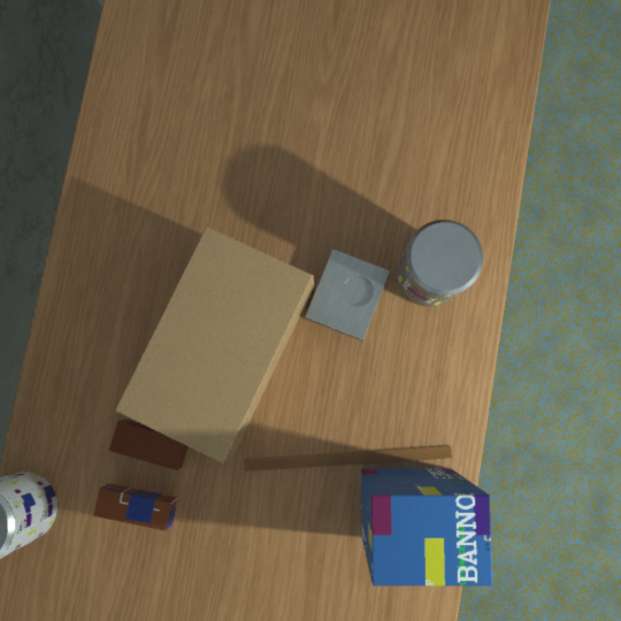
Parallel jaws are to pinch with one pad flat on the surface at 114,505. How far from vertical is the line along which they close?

around 0 degrees

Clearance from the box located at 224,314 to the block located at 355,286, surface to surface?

around 0.5 cm

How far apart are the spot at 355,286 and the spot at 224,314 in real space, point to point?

around 15.1 cm

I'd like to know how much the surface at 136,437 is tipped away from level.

around 0 degrees

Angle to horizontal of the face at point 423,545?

around 0 degrees

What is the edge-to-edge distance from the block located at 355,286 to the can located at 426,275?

around 0.7 cm

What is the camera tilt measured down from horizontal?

around 84 degrees

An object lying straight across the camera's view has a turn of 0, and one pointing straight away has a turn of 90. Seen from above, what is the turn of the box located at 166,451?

around 16 degrees

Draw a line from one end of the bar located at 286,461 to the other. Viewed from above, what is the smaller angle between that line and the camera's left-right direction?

around 4 degrees

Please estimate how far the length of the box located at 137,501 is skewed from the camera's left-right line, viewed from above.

around 11 degrees

